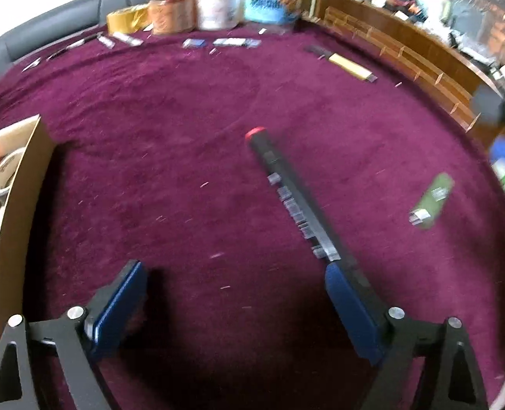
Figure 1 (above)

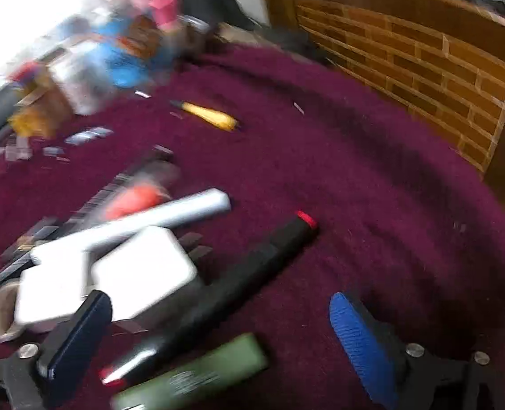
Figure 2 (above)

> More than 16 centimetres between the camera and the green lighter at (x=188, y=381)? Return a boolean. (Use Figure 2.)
false
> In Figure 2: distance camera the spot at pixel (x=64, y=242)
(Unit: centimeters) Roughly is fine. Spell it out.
sixteen centimetres
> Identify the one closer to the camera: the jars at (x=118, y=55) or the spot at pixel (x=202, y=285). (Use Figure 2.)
the spot at pixel (x=202, y=285)
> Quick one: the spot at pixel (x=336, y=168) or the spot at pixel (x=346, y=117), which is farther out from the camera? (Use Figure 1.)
the spot at pixel (x=346, y=117)
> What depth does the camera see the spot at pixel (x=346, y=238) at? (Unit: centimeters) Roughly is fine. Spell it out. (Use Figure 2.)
sixteen centimetres
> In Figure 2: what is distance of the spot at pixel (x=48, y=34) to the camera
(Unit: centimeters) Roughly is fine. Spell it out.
one hundred one centimetres
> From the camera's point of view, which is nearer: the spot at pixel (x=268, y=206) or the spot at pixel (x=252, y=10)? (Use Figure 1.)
the spot at pixel (x=268, y=206)
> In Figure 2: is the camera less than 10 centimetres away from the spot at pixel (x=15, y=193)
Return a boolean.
false
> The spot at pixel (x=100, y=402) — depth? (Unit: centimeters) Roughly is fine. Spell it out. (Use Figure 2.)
eleven centimetres
